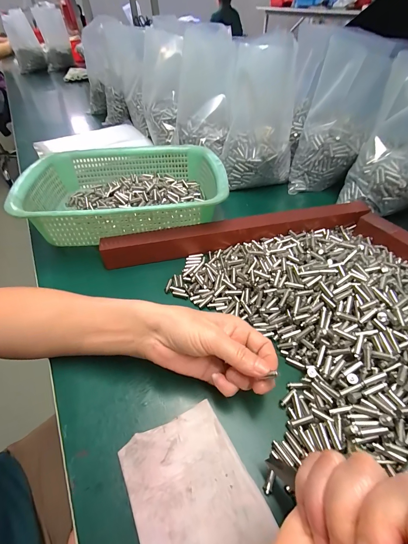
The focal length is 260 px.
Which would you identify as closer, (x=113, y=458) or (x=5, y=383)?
(x=113, y=458)

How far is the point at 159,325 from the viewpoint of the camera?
0.22 meters

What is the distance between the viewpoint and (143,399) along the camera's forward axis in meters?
0.25

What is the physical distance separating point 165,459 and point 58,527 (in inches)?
11.24

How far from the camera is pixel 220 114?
52.0 cm

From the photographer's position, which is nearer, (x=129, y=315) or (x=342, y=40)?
(x=129, y=315)

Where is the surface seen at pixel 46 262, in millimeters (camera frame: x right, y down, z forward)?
(-231, -14, 383)

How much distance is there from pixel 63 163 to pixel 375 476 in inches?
21.87

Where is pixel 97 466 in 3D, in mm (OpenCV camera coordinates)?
(-87, 158, 211)

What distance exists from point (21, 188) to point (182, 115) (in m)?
0.34

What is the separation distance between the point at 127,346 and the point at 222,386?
0.09 meters

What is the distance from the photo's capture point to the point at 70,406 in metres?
0.24

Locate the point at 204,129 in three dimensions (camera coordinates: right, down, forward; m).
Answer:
(0.000, -0.283, 0.516)

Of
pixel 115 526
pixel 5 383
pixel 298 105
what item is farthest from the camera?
pixel 298 105

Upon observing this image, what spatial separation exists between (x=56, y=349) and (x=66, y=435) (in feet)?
0.25

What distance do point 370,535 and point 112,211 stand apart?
0.34 meters

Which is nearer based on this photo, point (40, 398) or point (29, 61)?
point (40, 398)

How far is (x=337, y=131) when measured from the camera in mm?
441

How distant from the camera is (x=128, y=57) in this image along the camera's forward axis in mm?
670

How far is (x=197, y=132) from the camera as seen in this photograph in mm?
510

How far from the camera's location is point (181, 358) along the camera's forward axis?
0.755ft

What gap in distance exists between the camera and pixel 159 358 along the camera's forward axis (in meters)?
0.23

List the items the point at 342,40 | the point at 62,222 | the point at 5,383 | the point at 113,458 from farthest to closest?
the point at 5,383
the point at 342,40
the point at 62,222
the point at 113,458
